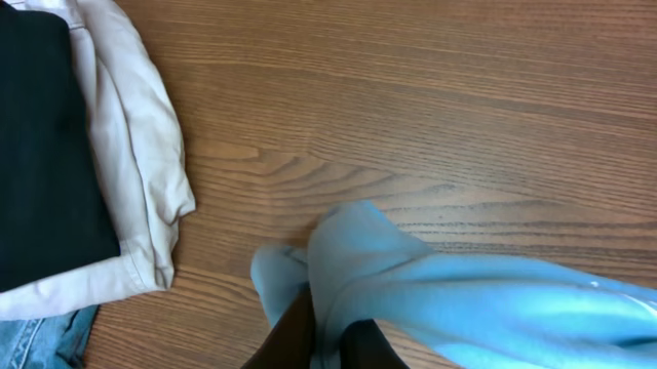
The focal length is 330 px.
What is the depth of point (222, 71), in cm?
34.6
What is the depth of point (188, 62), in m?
0.35
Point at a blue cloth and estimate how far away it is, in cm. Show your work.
Location: (557, 313)
Opposite edges: (255, 285), (634, 285)
Size in the image = 634 − 255 = 379 px
Physical size ≈ 32.4 cm
Distance = focal length × physical size / size in the image = 330 × 32.4 / 379 = 28.2 cm
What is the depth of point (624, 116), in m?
0.31
